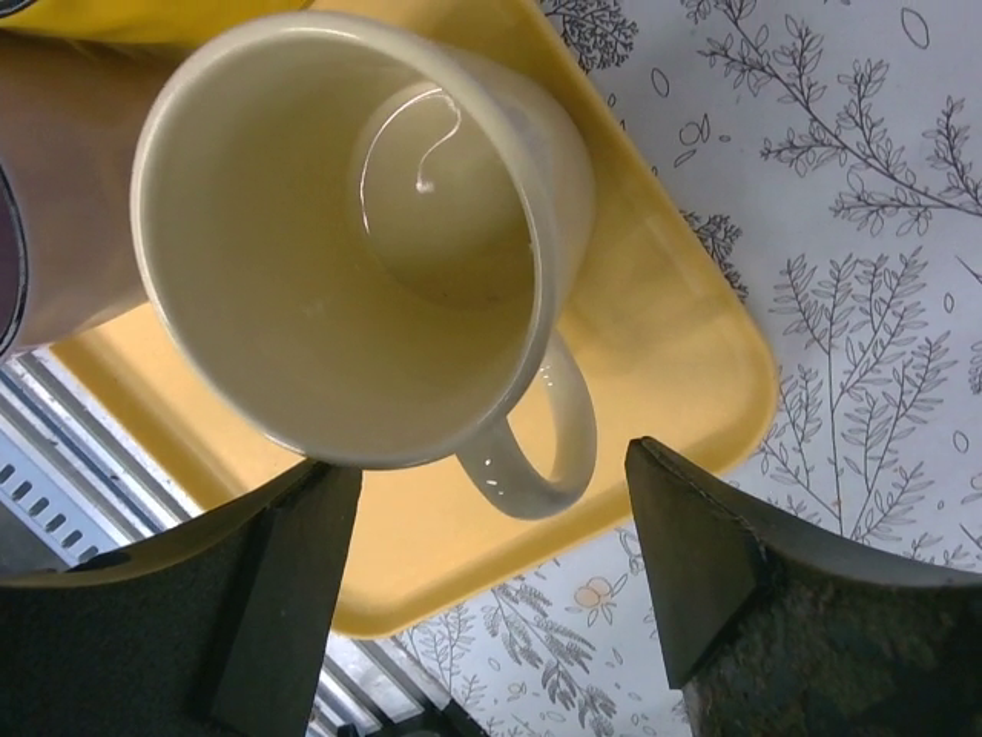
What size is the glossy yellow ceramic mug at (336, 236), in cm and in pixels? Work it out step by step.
True size ≈ 7.8 cm
Edge pixels: (134, 177), (562, 303)
Apparent size = √((562 - 134)² + (303 - 177)²) = 446 px
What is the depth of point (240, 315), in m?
0.13
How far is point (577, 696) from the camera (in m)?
0.27
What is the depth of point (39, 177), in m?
0.13
